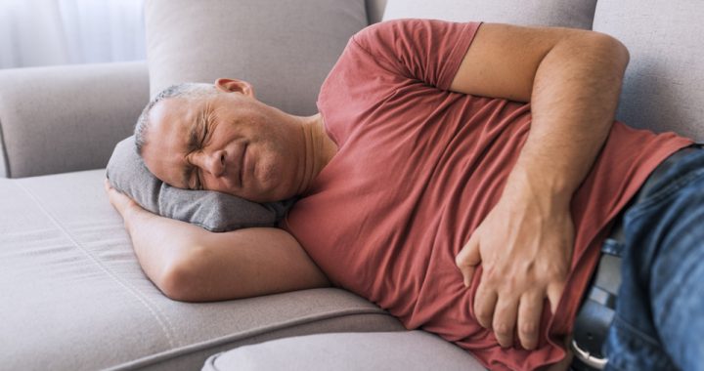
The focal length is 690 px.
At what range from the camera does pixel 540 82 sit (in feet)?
4.01

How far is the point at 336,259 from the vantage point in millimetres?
1306

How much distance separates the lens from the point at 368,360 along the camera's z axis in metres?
1.03

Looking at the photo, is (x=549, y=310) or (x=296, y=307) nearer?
(x=549, y=310)

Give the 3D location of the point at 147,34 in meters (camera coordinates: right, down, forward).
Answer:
(-0.61, -0.45, 2.06)

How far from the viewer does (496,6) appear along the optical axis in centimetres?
152

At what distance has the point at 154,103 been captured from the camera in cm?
148

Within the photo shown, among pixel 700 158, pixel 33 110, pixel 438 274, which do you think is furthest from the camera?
pixel 33 110

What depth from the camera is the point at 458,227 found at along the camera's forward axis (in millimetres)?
1180

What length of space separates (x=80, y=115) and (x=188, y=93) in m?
0.61

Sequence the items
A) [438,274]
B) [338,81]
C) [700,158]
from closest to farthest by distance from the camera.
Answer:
[700,158] < [438,274] < [338,81]

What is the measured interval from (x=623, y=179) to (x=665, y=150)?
75 mm

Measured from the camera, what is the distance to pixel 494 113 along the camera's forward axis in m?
1.27

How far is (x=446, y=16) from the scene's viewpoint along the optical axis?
1.65 m

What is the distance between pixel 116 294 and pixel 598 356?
799mm

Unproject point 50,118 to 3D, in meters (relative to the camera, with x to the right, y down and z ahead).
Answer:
(-0.83, -0.18, 1.89)

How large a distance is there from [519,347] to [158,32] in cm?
142

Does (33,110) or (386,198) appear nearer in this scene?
(386,198)

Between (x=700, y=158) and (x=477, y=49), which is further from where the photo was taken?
(x=477, y=49)

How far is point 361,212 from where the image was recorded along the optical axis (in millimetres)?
1281

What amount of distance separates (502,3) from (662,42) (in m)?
0.39

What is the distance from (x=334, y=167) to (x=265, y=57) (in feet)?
2.25

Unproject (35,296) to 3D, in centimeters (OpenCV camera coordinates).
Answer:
(-54, 19, 118)
